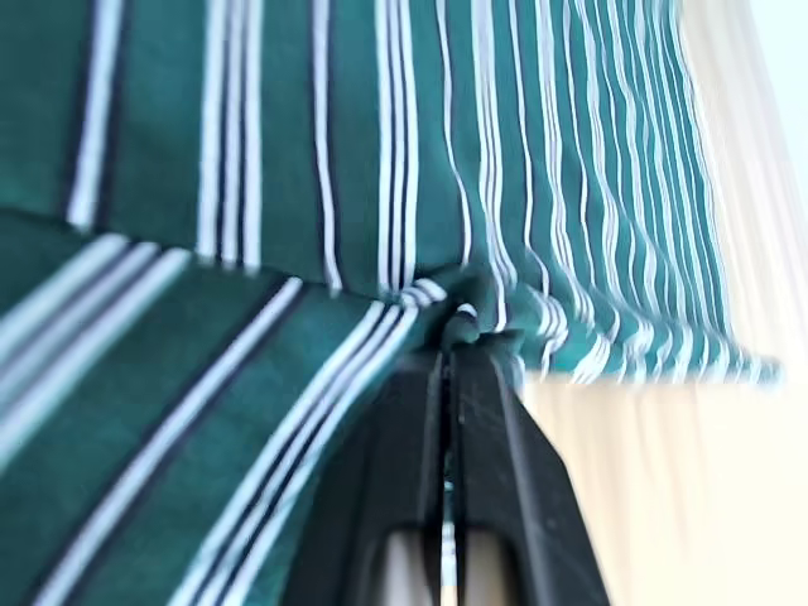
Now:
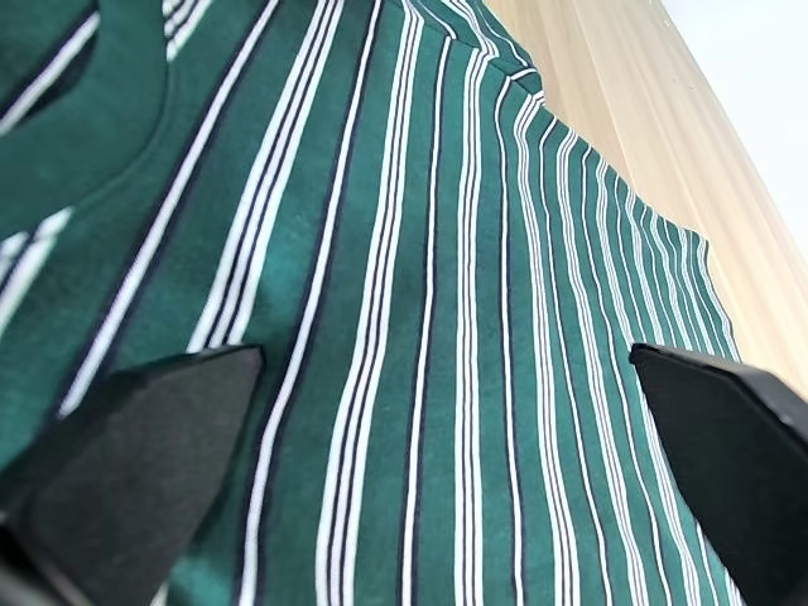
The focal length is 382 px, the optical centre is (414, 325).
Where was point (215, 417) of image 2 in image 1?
on the gripper
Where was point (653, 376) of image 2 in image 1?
on the gripper
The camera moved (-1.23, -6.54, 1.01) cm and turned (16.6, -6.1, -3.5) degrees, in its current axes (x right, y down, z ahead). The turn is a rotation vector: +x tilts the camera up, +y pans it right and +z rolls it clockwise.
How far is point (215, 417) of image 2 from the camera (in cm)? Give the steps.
In image 1: it moves with the camera, so can't triangulate
Estimated depth ≈ 7.1 cm
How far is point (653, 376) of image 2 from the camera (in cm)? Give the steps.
In image 1: it moves with the camera, so can't triangulate
Estimated depth ≈ 8.3 cm
